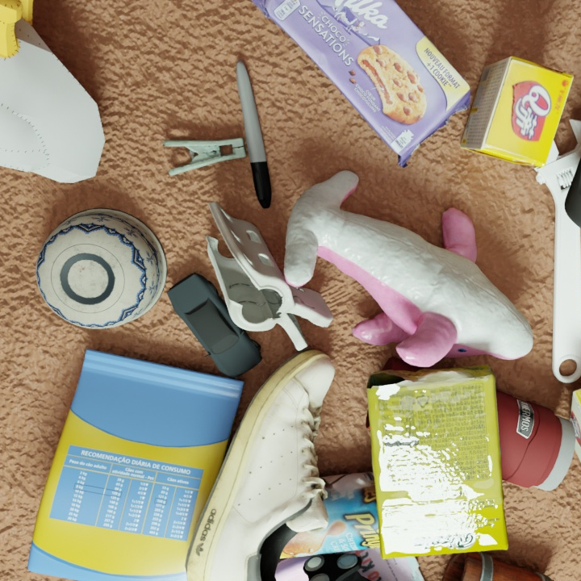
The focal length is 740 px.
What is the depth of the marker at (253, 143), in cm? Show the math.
Edges: (238, 60), (266, 208)
Actual span parallel to the image plane ≈ 14.1 cm
Apparent span = √((266 - 238)² + (208 - 60)²) = 151 px
Depth = focal length × actual span / apparent span = 740 × 14.1 / 151 = 69.1 cm
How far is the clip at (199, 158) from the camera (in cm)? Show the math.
Edges: (169, 170), (246, 155)
Actual span parallel to the image plane ≈ 7.4 cm
Apparent span = √((246 - 169)² + (170 - 155)²) = 78 px
Depth = focal length × actual span / apparent span = 740 × 7.4 / 78 = 70.2 cm
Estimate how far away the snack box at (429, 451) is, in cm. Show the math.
Edges: (437, 369), (437, 555)
Actual span parallel to the image plane ≈ 17.3 cm
Apparent span = 555 - 369 = 186 px
Depth = focal length × actual span / apparent span = 740 × 17.3 / 186 = 68.8 cm
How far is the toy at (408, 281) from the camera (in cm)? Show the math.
Edges: (286, 240), (532, 329)
Actual span parallel to the image plane ≈ 25.1 cm
Apparent span = √((532 - 286)² + (329 - 240)²) = 262 px
Depth = focal length × actual span / apparent span = 740 × 25.1 / 262 = 70.9 cm
